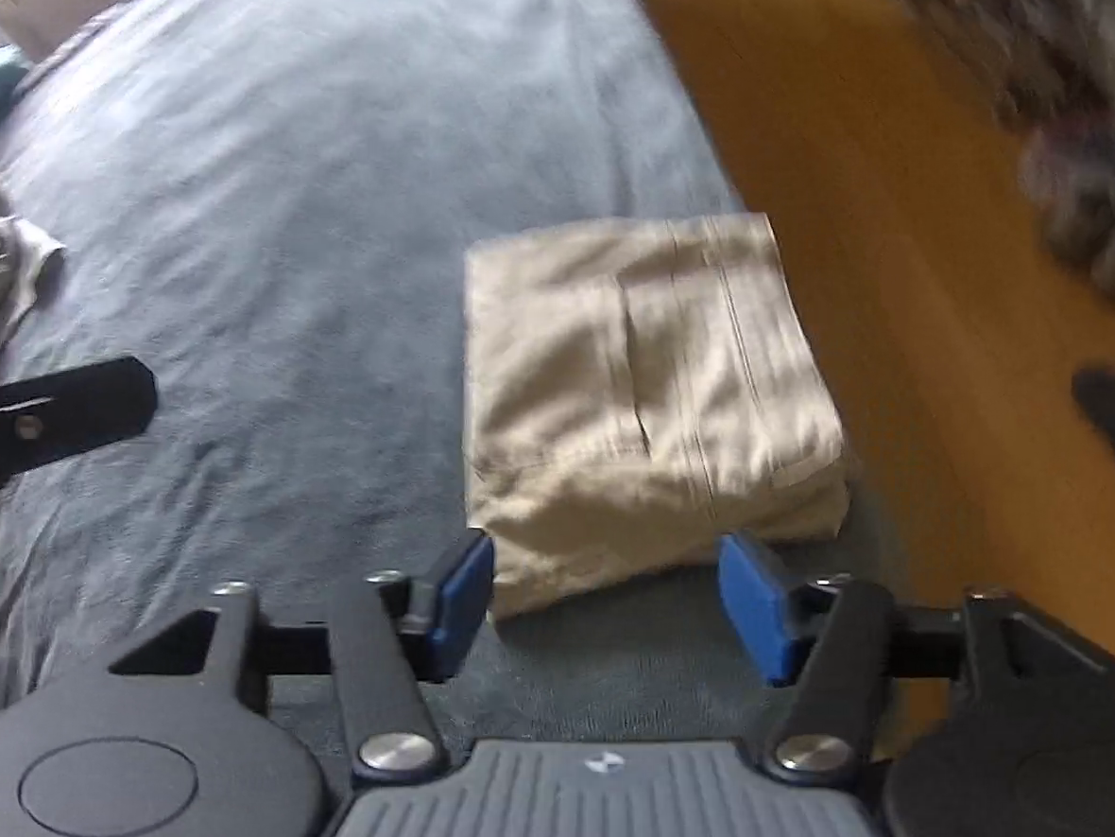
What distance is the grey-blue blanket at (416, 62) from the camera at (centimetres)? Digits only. 69.5
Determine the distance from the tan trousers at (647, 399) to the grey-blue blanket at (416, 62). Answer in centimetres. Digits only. 51.0
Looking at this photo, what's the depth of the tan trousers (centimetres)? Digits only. 41.7
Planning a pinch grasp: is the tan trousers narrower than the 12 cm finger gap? No.
